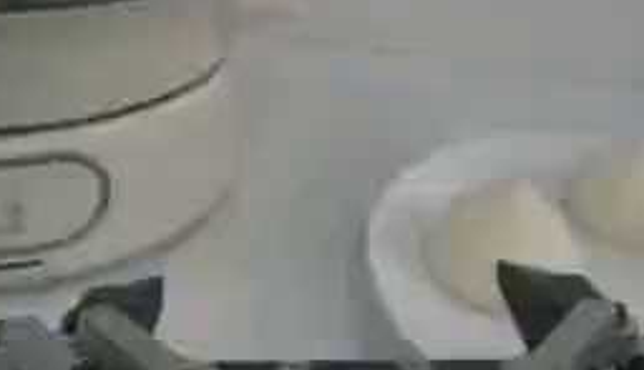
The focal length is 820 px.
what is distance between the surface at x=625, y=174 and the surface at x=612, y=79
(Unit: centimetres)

24.4 centimeters

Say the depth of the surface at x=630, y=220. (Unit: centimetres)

48.5 centimeters

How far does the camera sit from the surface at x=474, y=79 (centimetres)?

70.9 centimeters

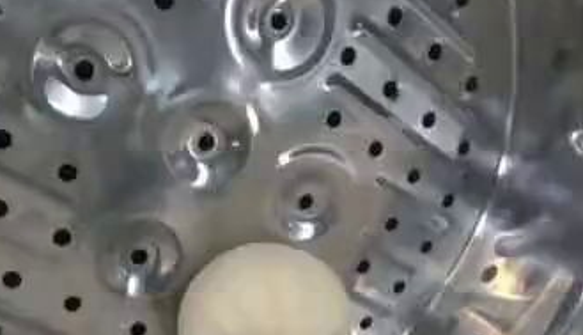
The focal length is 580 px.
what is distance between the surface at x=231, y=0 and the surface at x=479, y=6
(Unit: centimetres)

10.8 centimeters

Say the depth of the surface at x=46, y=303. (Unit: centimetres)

20.8 centimeters

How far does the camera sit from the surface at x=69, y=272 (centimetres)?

20.9 centimeters

